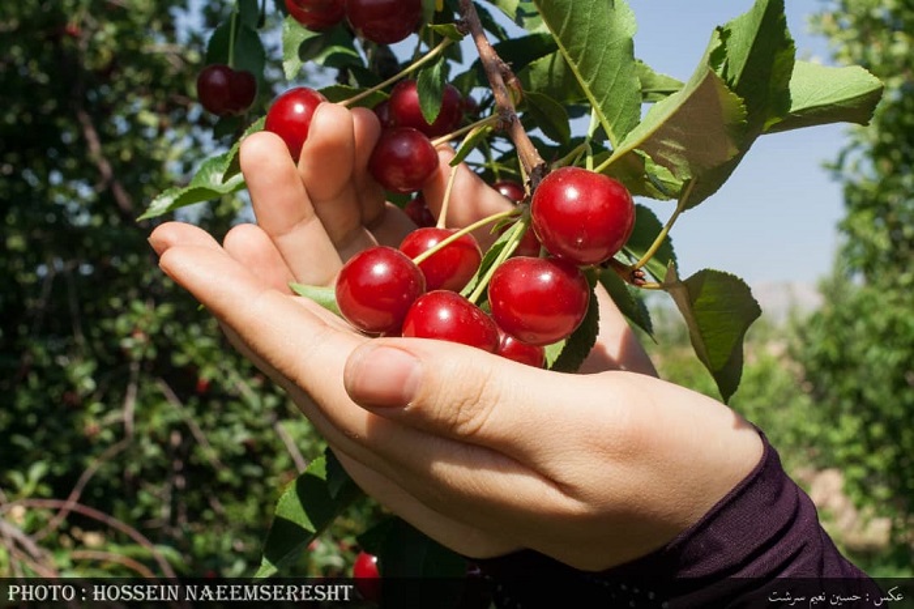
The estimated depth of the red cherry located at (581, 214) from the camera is 27.9 cm.
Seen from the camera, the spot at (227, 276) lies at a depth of 31.0 cm.
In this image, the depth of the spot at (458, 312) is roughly 28.5 cm.
